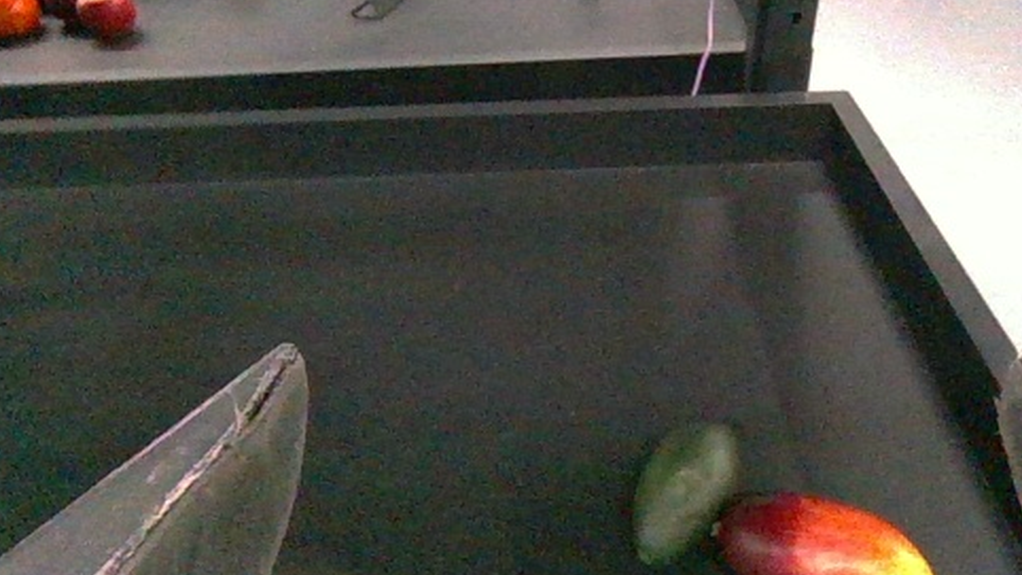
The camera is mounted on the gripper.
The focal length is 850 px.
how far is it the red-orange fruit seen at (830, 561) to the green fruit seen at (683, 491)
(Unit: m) about 0.088 m
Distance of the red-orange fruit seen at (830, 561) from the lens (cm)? about 45.5 cm
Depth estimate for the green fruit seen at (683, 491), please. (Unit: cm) about 49.5 cm
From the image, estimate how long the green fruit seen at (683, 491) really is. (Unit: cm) about 9.6 cm
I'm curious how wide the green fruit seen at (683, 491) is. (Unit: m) about 0.052 m
